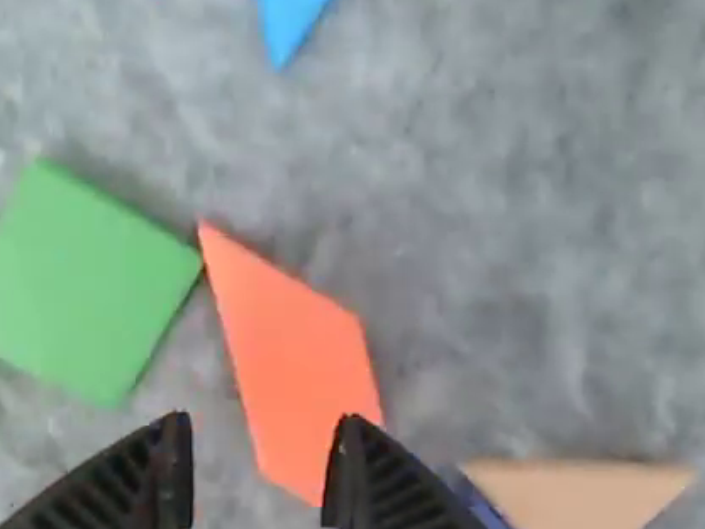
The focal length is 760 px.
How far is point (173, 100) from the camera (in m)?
0.146
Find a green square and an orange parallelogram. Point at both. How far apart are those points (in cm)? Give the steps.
Green square: pixel (75, 280), depth ≈ 14.0 cm
Orange parallelogram: pixel (290, 355), depth ≈ 14.8 cm
Offset in the image plane ≈ 4.2 cm
Depth offset = 14.8 − 14.0 = 0.8 cm
Distance = √(offset in the image plane² + depth offset²) = √(4.2² + 0.8²) = 4.3 cm
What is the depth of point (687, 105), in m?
0.151
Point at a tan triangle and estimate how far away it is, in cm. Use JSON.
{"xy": [573, 504], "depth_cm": 15.5}
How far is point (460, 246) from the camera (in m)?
0.152
